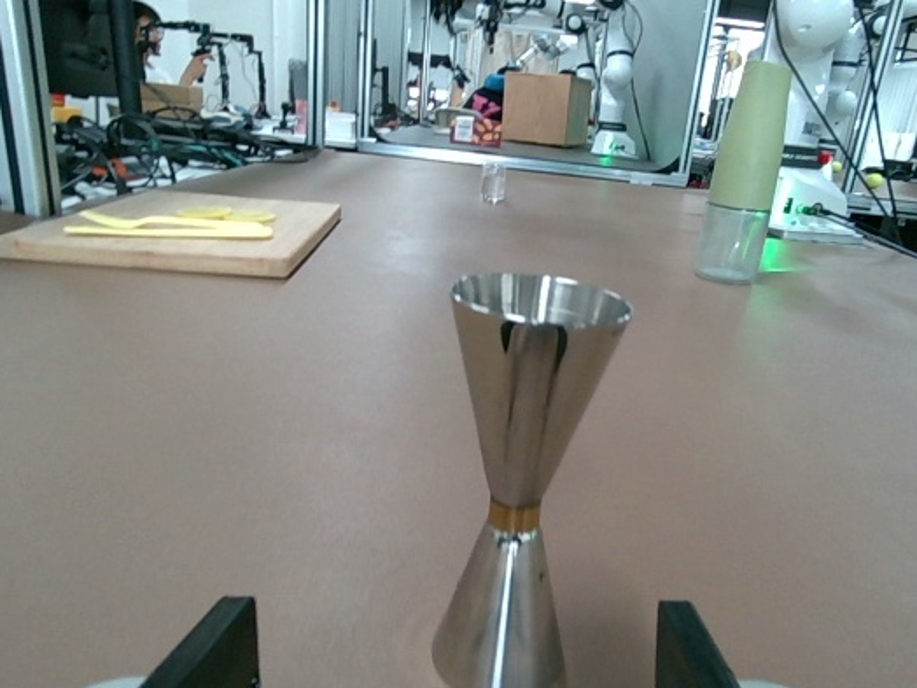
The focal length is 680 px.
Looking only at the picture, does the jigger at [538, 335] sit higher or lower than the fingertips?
Higher

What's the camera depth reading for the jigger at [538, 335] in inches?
6.1 inches

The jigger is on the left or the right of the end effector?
Right

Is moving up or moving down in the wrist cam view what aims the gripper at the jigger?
Up

